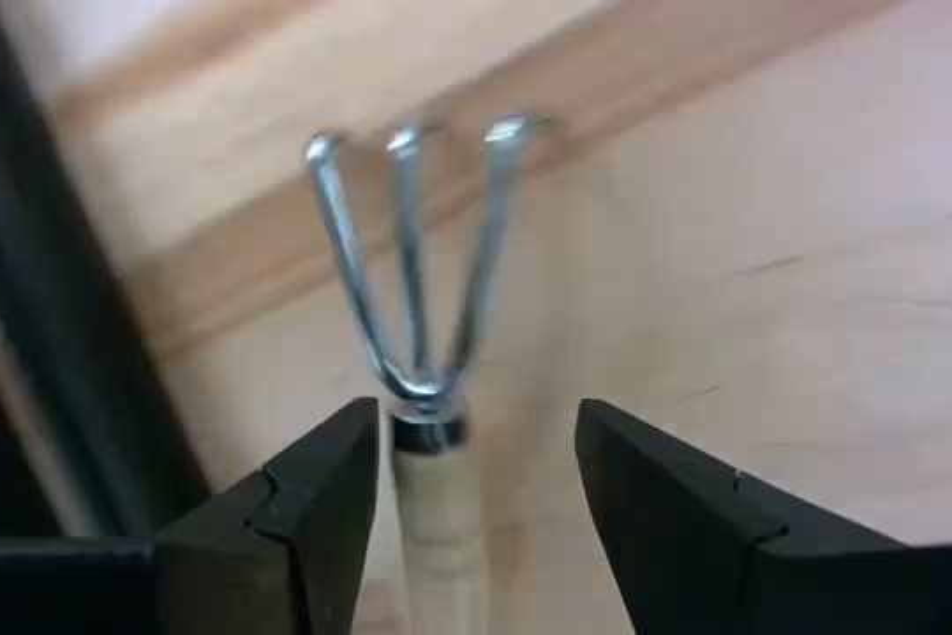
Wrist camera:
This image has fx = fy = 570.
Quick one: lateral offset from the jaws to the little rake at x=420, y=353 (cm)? My estimate is 1.2 centimetres left.
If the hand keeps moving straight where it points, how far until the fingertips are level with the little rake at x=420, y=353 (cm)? Roughly 3.1 centimetres.
